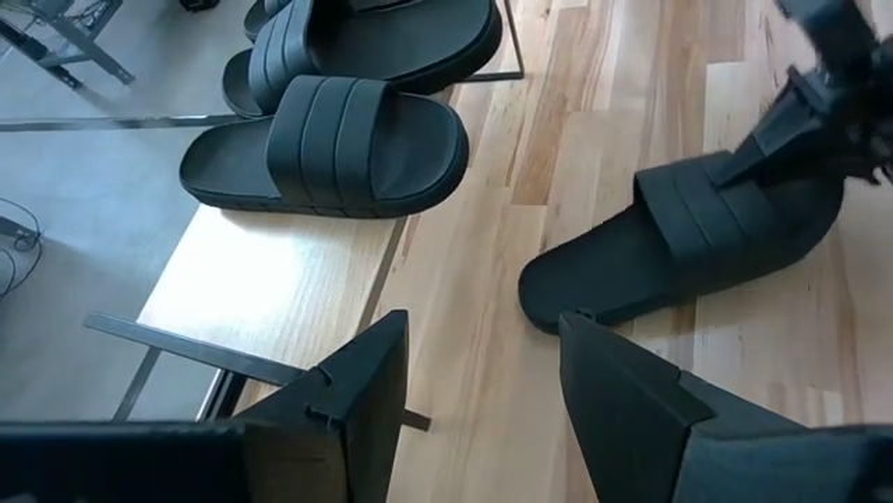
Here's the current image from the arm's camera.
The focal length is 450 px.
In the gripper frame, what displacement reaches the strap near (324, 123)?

0.092 metres to the left, 0.036 metres up and 0.207 metres forward

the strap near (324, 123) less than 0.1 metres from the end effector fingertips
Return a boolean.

False

